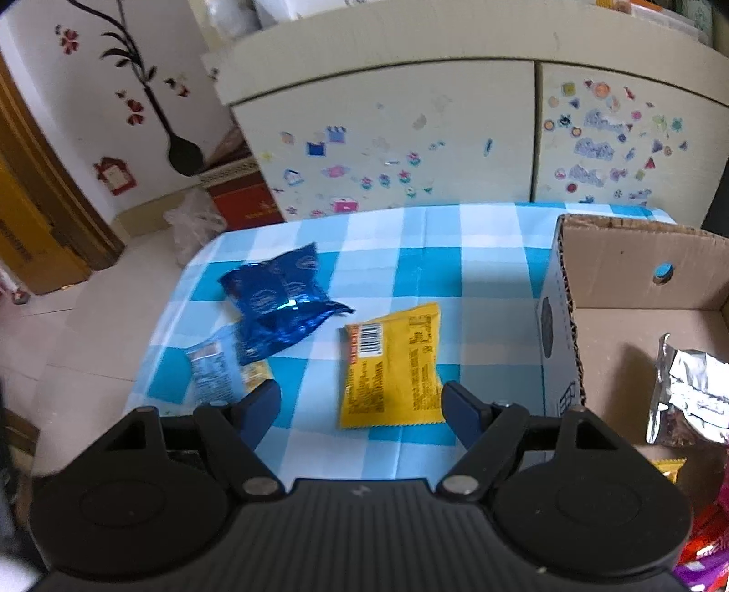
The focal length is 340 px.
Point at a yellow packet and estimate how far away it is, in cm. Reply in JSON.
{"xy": [392, 369], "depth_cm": 20.9}
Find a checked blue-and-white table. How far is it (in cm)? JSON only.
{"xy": [428, 237], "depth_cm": 29.3}
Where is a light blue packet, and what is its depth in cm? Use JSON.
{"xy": [214, 369], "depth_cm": 23.7}
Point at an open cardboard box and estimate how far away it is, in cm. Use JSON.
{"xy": [565, 291], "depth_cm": 15.0}
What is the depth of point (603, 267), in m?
0.173
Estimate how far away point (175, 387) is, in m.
0.261
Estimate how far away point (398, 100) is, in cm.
23.7
